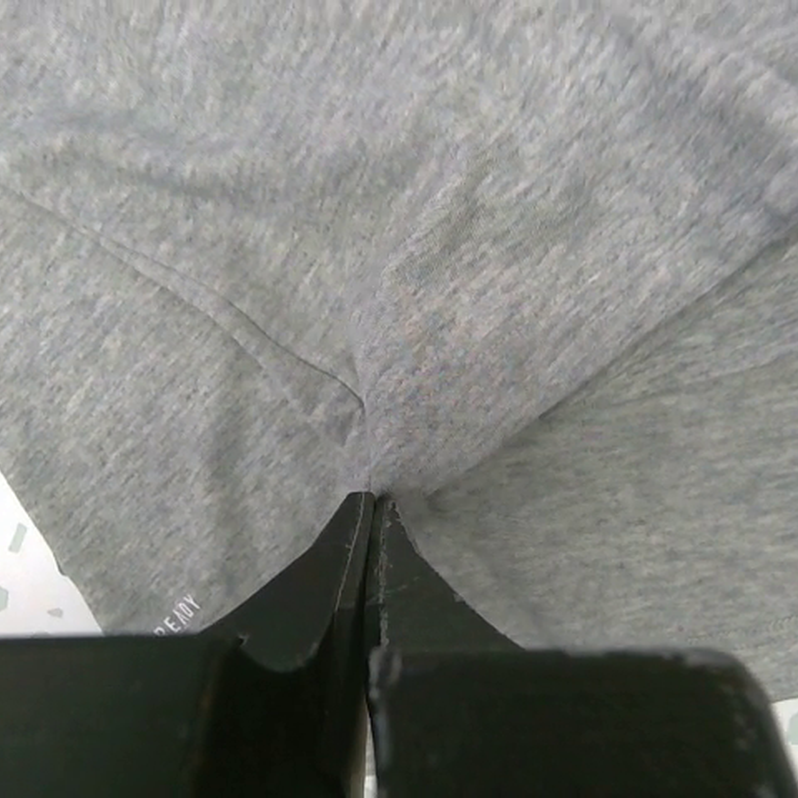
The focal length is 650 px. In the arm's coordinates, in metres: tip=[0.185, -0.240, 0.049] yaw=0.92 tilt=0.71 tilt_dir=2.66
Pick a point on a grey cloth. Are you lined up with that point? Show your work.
Grey cloth: pixel (235, 265)
Spot straight below the gripper: (392, 481)
Offset right in the image ≈ -0.045 m
Offset up in the image ≈ 0.057 m
Image right, in the arm's axes = (cos(yaw), sin(yaw)) = (cos(0.92), sin(0.92)) = (0.606, 0.796)
Image up, in the arm's axes = (-sin(yaw), cos(yaw)) = (-0.796, 0.606)
Move = offset right × image right + offset up × image up = -0.045 × (0.606, 0.796) + 0.057 × (-0.796, 0.606) = (-0.073, -0.001) m
New position = tip + move = (0.185, -0.240) + (-0.073, -0.001) = (0.112, -0.241) m
Length of the move = √((-0.073)² + (-0.001)²) = 0.073 m
Lined up (within 0.02 m)? 0.073 ≥ 0.02, so no
